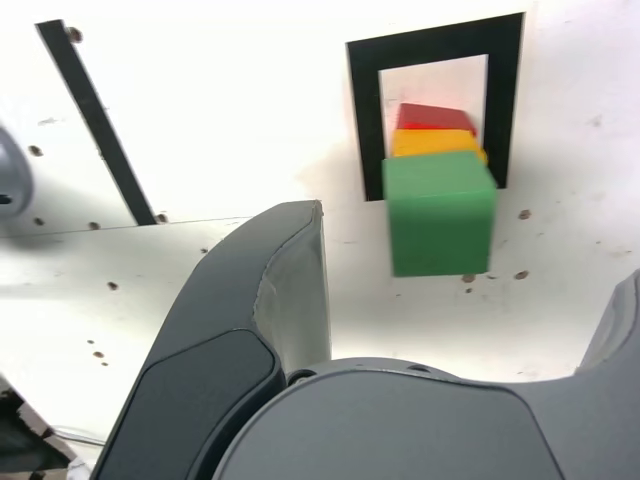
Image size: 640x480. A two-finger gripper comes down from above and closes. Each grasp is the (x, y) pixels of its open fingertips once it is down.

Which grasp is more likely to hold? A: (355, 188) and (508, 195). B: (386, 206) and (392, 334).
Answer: A

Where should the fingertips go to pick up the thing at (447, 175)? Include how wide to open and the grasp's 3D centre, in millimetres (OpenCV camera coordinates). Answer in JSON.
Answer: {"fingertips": [[363, 206], [504, 195]], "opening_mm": 61, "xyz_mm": [52, -18, 176]}

